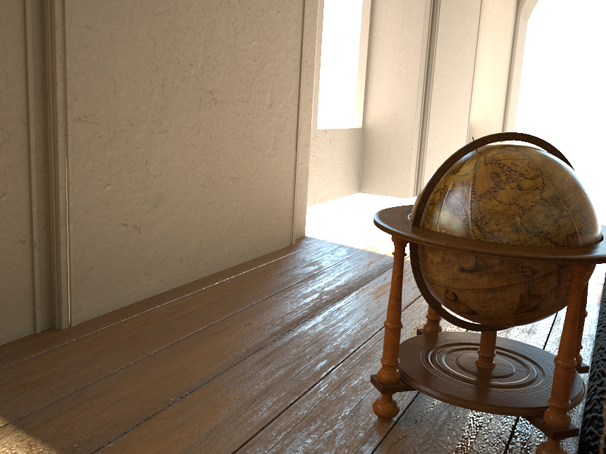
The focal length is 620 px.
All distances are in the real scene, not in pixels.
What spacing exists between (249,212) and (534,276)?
3.57 metres

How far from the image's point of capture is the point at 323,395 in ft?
10.9

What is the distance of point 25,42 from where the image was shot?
11.9ft

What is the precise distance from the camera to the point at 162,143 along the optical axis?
4660 mm

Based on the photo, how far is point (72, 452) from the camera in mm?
2683

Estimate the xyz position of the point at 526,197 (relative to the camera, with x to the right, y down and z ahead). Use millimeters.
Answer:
(967, -128, 2690)

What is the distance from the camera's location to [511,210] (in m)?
2.68

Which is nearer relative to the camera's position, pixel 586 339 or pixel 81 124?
pixel 81 124

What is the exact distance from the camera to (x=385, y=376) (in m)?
3.03

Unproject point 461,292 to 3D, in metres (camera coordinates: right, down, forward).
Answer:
(0.73, 0.30, 2.85)

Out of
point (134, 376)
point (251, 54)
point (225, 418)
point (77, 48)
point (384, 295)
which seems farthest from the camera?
point (251, 54)

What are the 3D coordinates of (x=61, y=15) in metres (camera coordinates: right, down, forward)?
(-1.42, -1.25, 3.70)

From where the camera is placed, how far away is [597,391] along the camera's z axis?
11.4 feet

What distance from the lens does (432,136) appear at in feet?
36.3

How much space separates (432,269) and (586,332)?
2.22 meters

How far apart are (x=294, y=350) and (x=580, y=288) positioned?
6.12 feet

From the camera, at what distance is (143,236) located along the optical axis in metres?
4.62

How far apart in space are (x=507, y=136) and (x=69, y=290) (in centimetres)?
283

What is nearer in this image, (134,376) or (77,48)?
(134,376)

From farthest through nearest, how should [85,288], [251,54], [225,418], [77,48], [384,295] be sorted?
[251,54]
[384,295]
[85,288]
[77,48]
[225,418]

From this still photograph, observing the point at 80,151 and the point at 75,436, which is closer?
the point at 75,436

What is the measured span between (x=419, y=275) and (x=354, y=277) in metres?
2.63

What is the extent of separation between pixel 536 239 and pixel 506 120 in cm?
1595
